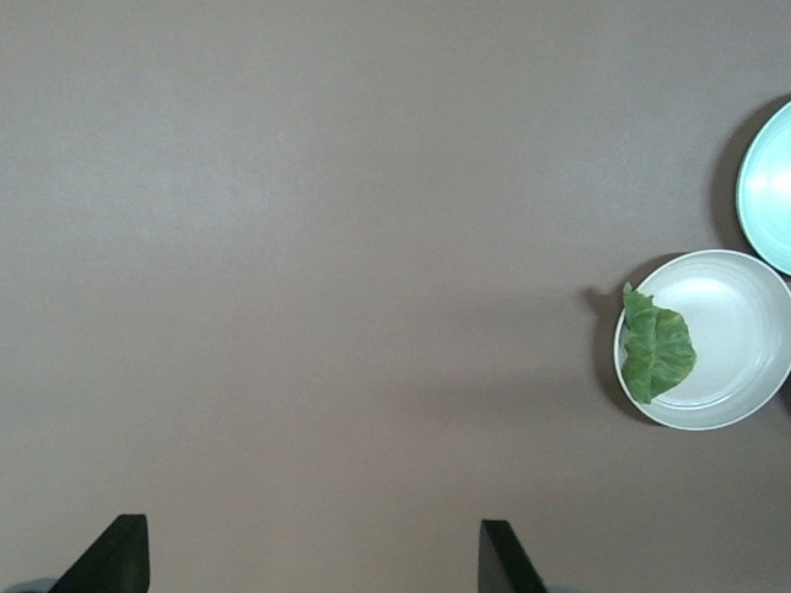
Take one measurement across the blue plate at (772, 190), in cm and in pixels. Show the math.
Real size ≈ 15.1 cm
Opposite edges: (773, 116), (773, 266)
Apparent size = 266 − 116 = 150 px
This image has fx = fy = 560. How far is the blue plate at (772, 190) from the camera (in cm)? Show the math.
Depth = focal length × real size / apparent size = 560 × 15.1 / 150 = 56.4 cm
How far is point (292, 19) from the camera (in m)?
0.574
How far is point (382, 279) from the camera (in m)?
0.618
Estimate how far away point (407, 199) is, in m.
0.603
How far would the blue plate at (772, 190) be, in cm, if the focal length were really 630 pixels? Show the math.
Depth = focal length × real size / apparent size = 630 × 15.1 / 150 = 63.4 cm
